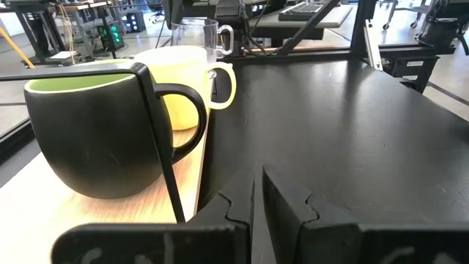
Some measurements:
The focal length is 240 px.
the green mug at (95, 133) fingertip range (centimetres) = 11.9
